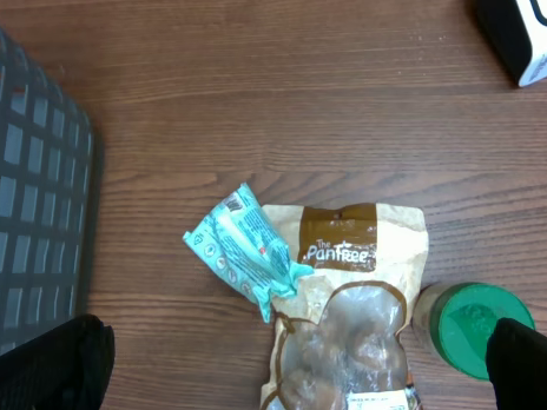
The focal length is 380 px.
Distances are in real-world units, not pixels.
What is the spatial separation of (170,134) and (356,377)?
11.59 inches

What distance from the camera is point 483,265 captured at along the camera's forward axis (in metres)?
0.342

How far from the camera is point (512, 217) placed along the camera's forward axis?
0.347 metres

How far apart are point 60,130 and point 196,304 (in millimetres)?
194

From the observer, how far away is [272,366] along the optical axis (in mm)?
331

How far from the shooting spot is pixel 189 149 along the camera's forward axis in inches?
15.83

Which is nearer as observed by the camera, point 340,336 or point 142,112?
point 340,336

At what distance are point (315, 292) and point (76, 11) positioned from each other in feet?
1.390

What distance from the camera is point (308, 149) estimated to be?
0.385 m

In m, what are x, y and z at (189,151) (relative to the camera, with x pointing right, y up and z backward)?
(-0.087, 0.056, -0.402)

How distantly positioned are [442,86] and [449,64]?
2.6 cm

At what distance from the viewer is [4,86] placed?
0.257 metres

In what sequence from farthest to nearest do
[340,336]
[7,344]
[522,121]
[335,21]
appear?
[335,21] → [522,121] → [340,336] → [7,344]

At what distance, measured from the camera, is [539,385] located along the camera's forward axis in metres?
0.071

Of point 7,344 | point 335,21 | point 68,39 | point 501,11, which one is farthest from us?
point 68,39

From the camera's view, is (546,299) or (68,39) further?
(68,39)

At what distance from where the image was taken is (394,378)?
11.98 inches

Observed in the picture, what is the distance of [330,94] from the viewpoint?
1.291 feet

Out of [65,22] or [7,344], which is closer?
[7,344]

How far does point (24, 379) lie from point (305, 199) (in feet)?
1.034

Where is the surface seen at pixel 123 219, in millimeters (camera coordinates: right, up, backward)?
(-153, -15, -397)

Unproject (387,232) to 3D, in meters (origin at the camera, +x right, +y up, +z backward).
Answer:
(0.100, -0.024, -0.333)

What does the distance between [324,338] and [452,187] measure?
0.610ft
